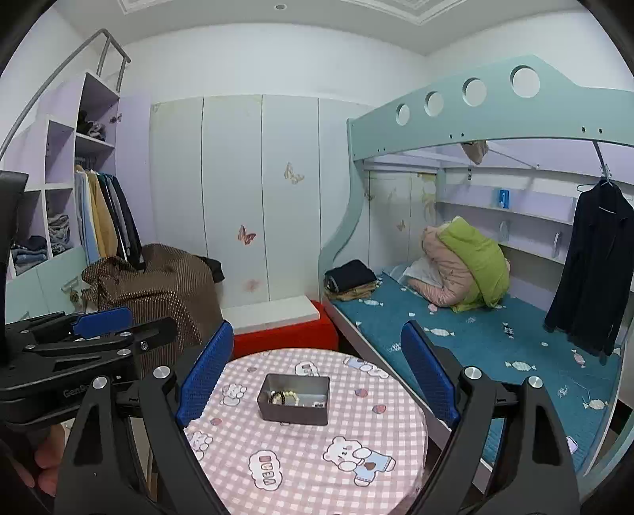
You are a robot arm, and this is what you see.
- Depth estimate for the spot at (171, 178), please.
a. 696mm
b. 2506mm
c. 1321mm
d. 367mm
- c. 1321mm
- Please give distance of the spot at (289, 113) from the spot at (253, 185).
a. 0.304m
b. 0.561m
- b. 0.561m
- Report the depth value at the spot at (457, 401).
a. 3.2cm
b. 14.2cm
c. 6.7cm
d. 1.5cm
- c. 6.7cm
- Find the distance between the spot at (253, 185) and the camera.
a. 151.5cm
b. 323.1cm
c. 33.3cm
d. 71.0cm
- a. 151.5cm
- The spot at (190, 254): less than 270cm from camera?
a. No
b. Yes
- b. Yes
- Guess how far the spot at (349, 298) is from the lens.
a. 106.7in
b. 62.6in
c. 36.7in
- b. 62.6in
